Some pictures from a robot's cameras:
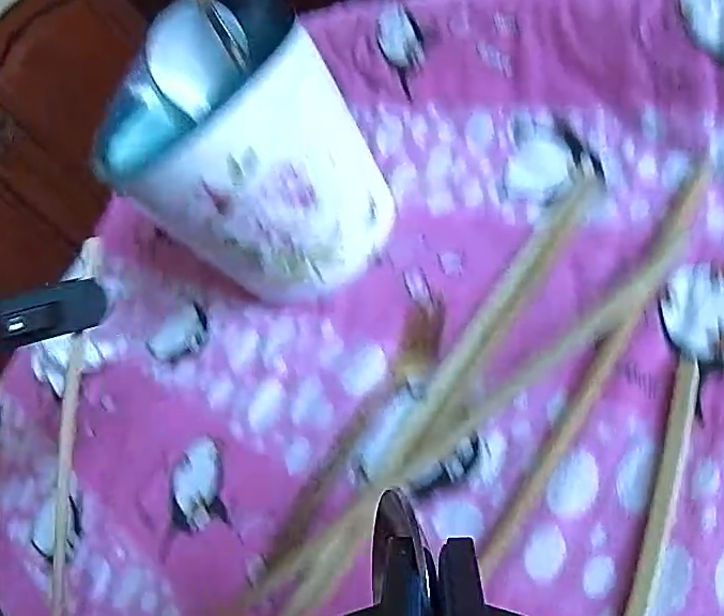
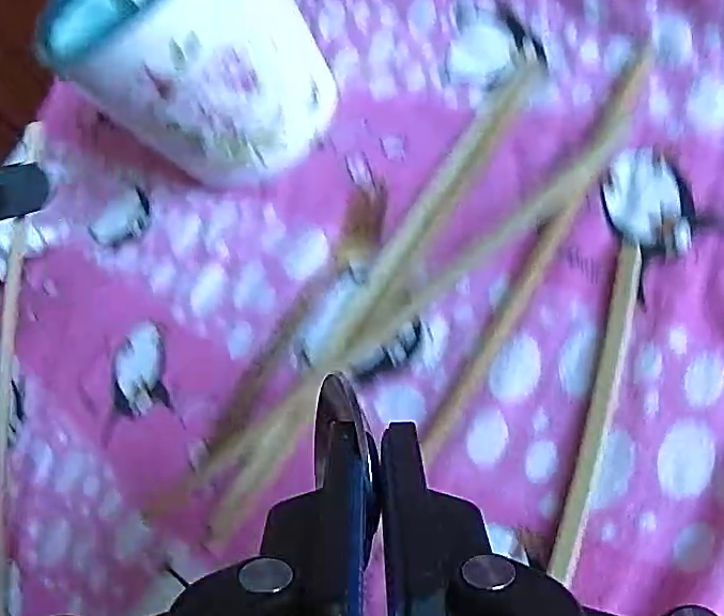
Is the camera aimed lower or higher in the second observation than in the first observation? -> lower
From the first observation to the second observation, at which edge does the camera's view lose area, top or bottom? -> top
